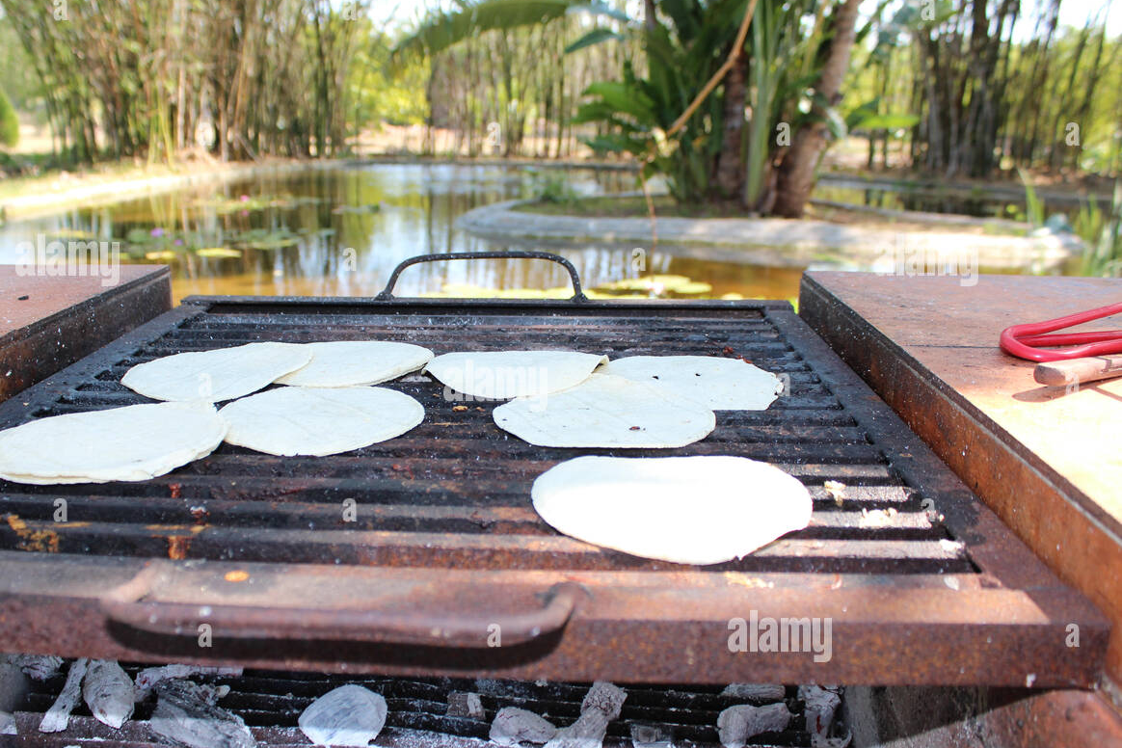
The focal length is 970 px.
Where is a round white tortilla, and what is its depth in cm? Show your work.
Position in the image: (674, 504)
Opposite edges: (531, 499), (812, 512)
Span in pixels = sqrt((812 - 531)**2 + (512 - 499)**2) = 281 px
True span ~ 14.9 cm
Depth = focal length * true span / span in pixels = 970 * 14.9 / 281 = 51.4 cm
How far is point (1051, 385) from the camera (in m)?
0.566
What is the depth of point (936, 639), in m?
0.439
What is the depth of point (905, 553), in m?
0.484
